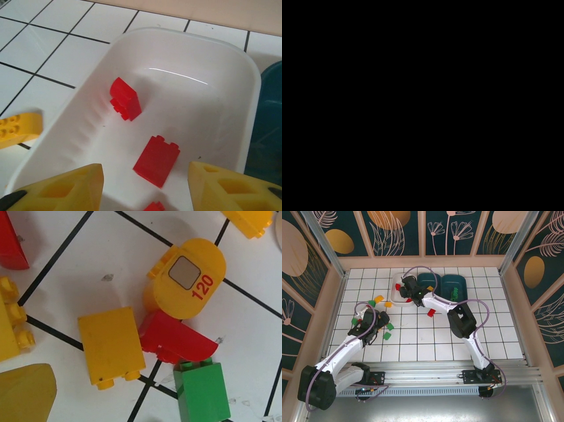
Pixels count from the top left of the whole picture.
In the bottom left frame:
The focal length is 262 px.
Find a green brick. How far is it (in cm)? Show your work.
Location: (202, 394)
Edge pixels: (177, 398), (225, 389)
Span in pixels = sqrt((225 - 177)^2 + (398 - 389)^2) = 49 px
Physical span: about 3.4 cm
Distance from the camera = focal length * physical span / span in pixels = 262 * 3.4 / 49 = 18.2 cm
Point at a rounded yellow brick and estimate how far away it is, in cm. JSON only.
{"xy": [184, 285], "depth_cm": 17.4}
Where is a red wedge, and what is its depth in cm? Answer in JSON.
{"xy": [171, 341], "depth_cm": 16.2}
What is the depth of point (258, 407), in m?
0.21
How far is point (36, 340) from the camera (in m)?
0.16
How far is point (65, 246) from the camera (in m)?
0.18
